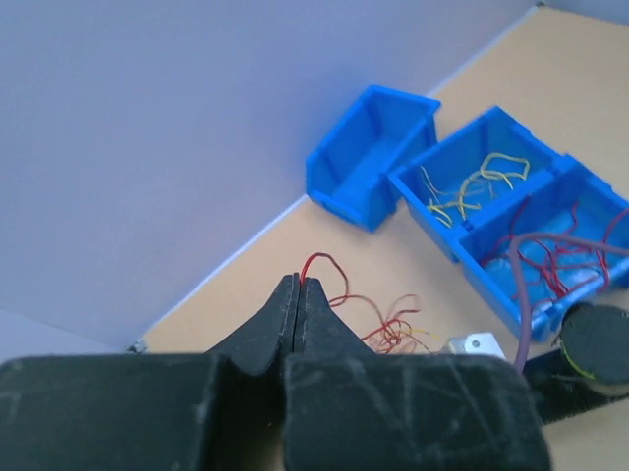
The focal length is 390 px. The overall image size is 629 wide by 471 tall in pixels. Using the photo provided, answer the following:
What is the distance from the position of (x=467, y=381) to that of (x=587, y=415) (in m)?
0.563

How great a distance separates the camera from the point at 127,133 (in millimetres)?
529

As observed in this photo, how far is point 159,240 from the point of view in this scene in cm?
66.5

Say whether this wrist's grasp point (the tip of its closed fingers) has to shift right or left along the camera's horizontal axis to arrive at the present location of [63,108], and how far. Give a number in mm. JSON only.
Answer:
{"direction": "left", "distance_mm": 307}

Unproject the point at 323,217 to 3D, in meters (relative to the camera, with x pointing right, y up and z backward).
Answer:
(0.012, 0.047, -0.751)

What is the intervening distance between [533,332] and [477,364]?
521 millimetres

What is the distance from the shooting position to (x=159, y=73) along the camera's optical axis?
50.5cm

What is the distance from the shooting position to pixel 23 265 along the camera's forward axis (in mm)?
558

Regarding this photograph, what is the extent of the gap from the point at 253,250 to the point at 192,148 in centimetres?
25.0

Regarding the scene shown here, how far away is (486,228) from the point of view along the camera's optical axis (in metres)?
0.519

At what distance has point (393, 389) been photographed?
3.2 cm

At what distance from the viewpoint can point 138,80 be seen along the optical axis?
0.497 m

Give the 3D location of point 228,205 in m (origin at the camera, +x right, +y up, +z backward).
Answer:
(-0.162, 0.065, -0.703)

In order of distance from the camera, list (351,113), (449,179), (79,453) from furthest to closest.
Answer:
(351,113), (449,179), (79,453)

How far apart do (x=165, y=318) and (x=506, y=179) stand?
68.7 cm

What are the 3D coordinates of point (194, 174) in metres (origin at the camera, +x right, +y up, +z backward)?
(-0.201, 0.109, -0.625)

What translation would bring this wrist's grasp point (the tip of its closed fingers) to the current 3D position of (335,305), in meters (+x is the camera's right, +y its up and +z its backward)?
(0.036, -0.092, -0.500)

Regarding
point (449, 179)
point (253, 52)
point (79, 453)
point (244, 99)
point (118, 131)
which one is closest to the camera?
point (79, 453)

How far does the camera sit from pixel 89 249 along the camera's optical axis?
1.976ft

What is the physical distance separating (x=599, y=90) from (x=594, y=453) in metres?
0.586

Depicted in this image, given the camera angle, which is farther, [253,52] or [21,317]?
[21,317]

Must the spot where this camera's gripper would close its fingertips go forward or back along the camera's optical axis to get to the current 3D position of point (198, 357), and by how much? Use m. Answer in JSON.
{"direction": "back", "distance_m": 0.114}

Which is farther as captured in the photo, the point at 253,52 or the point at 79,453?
the point at 253,52

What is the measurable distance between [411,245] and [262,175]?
0.294 meters

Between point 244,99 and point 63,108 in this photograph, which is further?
point 244,99

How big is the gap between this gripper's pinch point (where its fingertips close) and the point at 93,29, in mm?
465

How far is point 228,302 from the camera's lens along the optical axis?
73.2cm
